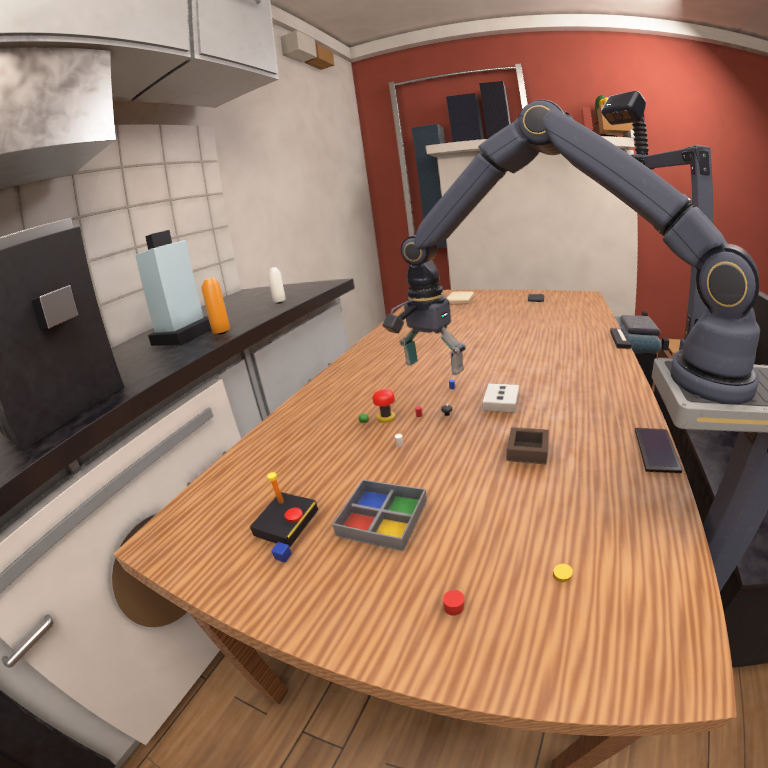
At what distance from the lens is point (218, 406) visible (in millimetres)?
1081

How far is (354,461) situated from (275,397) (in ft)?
2.22

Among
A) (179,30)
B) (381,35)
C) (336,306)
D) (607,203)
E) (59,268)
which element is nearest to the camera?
(59,268)

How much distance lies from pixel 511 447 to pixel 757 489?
45.9 cm

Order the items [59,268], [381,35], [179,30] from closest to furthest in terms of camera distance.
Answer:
[59,268], [179,30], [381,35]

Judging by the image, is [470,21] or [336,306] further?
[470,21]

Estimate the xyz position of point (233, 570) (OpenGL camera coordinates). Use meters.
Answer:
(-0.242, -0.300, -0.557)

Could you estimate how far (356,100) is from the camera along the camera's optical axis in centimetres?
310.5

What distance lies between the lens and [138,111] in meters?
1.26

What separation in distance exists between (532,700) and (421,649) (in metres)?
0.15

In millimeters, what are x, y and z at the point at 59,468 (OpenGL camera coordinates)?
(-666, -173, -607)

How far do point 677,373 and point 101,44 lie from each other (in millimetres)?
1573

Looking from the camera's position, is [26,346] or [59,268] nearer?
[26,346]

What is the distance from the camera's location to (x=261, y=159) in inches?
82.86

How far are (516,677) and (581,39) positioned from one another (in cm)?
399.8

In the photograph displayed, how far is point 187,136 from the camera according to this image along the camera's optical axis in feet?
4.87

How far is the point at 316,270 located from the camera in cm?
280.2

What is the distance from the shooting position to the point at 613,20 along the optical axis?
1861 millimetres

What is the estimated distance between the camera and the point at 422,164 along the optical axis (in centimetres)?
301.1

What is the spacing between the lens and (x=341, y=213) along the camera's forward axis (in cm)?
306.6

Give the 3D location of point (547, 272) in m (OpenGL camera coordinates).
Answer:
(1.306, 0.891, -2.892)

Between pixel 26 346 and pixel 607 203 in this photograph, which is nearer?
pixel 26 346

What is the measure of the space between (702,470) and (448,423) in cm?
84.0
